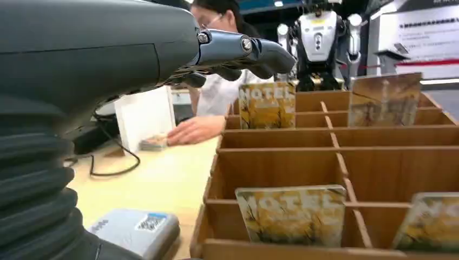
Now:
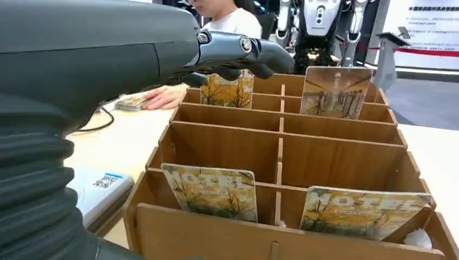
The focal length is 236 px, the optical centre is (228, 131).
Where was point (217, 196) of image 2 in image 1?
[298, 221]
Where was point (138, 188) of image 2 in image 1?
[202, 223]
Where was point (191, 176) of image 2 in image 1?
[270, 200]
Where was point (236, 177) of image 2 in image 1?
[323, 195]
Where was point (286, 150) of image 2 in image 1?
[348, 165]
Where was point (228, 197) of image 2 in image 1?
[310, 221]
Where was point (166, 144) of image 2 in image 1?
[217, 175]
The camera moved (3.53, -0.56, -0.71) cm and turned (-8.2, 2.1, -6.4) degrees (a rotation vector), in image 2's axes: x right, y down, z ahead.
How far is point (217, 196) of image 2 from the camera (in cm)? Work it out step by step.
Match in image 1: (298, 221)
Lens distortion: small
With the camera's turn undone = (298, 221) rotated by (8.2, -2.1, 6.4) degrees = (278, 190)
Parallax in x = 278 - 217 = 61 px
Pixels from centre = 278 - 228 = 50 px
Depth = (focal length * move right - pixels from centre * move ahead) / parallax = (236 * 3.53 - 50 * (-0.71)) / 61 = (833.08 - (-35.5)) / 61 = 868.58 / 61 = 14.2 cm
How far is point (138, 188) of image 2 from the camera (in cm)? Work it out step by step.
Match in image 1: (202, 223)
Lens distortion: small
With the camera's turn undone = (202, 223) rotated by (8.2, -2.1, 6.4) degrees = (187, 183)
Parallax in x = 187 - 138 = 49 px
Pixels from centre = 187 - 228 = -41 px
Depth = (focal length * move right - pixels from centre * move ahead) / parallax = (236 * 3.53 - (-41) * (-0.71)) / 49 = (833.08 - 29.11) / 49 = 803.97 / 49 = 16.4 cm
